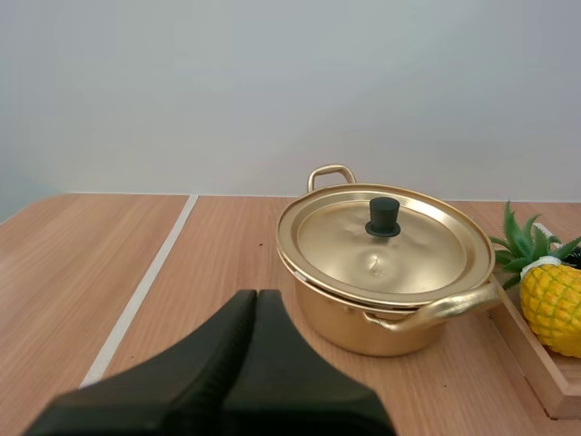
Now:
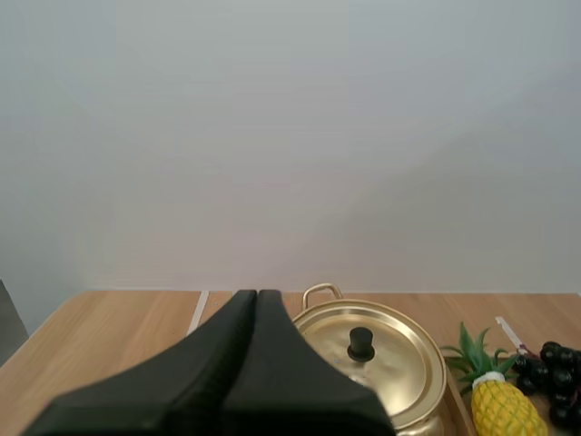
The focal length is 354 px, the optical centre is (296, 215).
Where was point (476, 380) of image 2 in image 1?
[525, 267]
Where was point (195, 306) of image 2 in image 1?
[180, 211]
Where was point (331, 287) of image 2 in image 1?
[342, 170]
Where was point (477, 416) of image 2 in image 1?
[531, 303]
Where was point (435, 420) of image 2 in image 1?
[491, 287]
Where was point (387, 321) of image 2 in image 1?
[412, 205]
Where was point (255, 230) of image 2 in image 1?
[251, 116]
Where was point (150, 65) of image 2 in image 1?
out of view
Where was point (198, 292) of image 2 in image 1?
[185, 197]
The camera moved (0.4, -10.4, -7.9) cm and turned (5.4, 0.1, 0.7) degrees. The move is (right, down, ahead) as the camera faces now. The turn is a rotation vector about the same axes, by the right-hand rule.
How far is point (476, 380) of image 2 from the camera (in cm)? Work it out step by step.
In image 1: (525, 267)
Lens distortion: small
Without the rotation = (525, 267) rotated by (-5.4, -0.1, -0.7) degrees = (529, 299)
Shift in y = 299 - 380 = -81 px
Pixels from centre = 299 - 215 = 84 px
Depth = (focal length · move down - pixels from centre · move ahead) / shift = (354 · (-10.4) - 84 · (-7.9)) / (-81) = (-3681.6 - (-663.6)) / (-81) = -3018 / (-81) = 37.3 cm
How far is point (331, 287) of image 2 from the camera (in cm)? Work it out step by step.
In image 1: (342, 170)
Lens distortion: small
Without the rotation = (342, 170) rotated by (-5.4, -0.1, -0.7) degrees = (341, 203)
Shift in y = 203 - 287 = -84 px
Pixels from centre = 203 - 215 = -12 px
Depth = (focal length · move down - pixels from centre · move ahead) / shift = (354 · (-10.4) - (-12) · (-7.9)) / (-84) = (-3681.6 - 94.8) / (-84) = -3776.4 / (-84) = 45.0 cm
